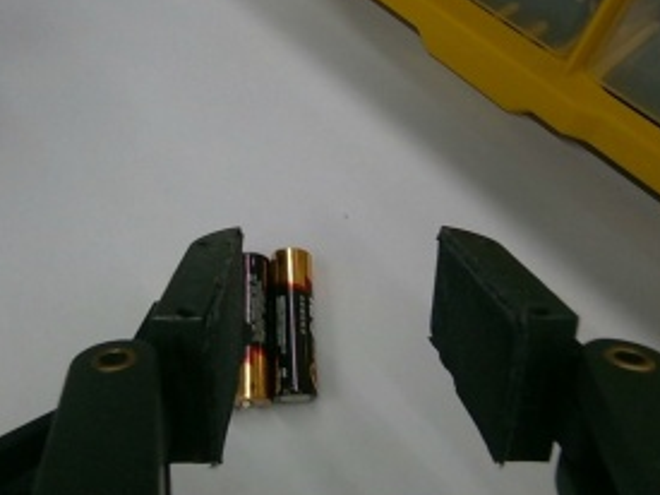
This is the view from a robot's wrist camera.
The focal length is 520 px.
[INFO] the black-and-gold cylindrical battery located at 291,260 camera depth (cm): 17.3
[INFO] width (the black-and-gold cylindrical battery located at 291,260) (cm): 1.2
[INFO] the black-and-gold cylindrical battery located at 291,260 tip-to-tip length (cm): 4.9
